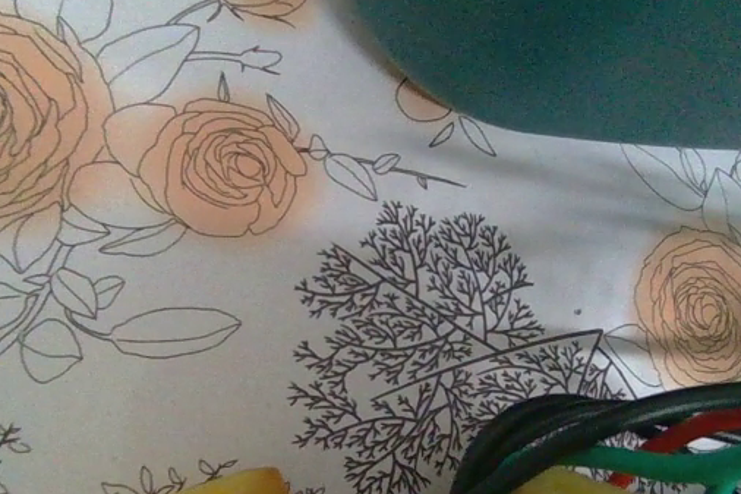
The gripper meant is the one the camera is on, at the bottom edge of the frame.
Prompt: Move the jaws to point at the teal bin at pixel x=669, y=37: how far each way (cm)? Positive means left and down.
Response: [-3.7, -6.9]

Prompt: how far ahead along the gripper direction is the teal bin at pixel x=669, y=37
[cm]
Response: 1.1

